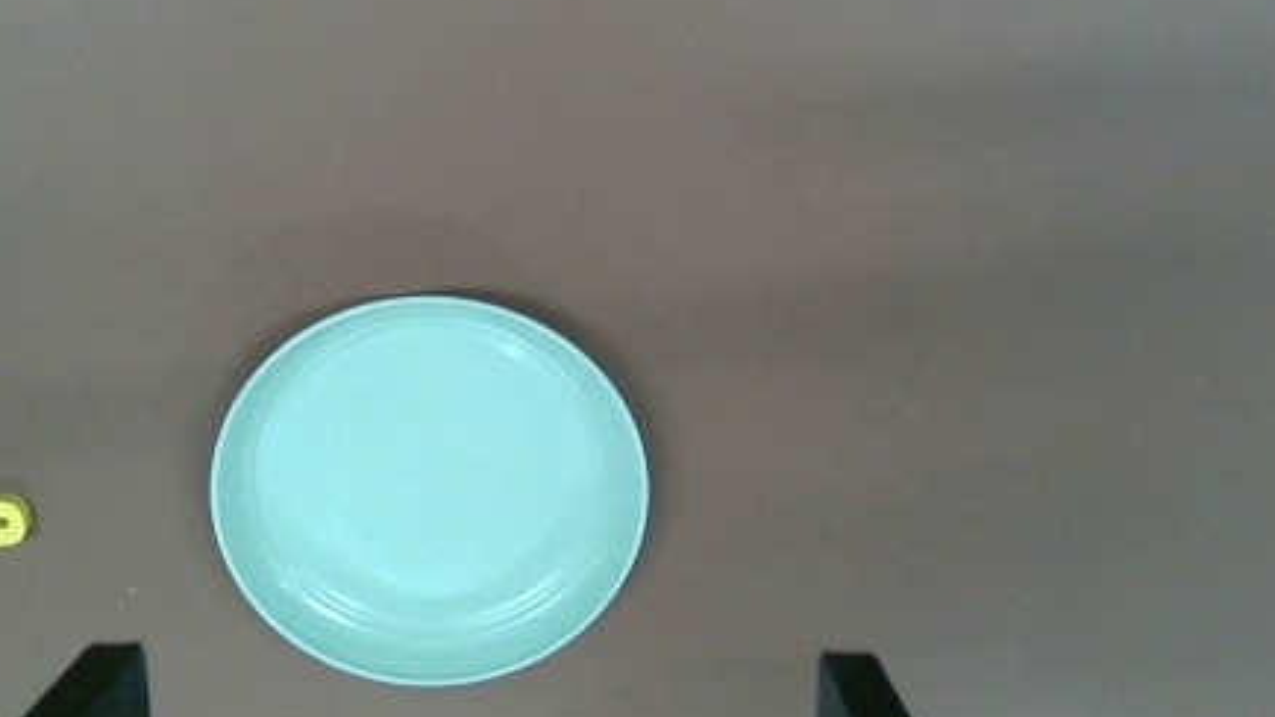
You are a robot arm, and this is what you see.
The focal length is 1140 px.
In reality, the green plate at (430, 486) is 0.199 meters wide.
Relative to the camera, the green plate at (430, 486) sits at a depth of 0.537 meters.
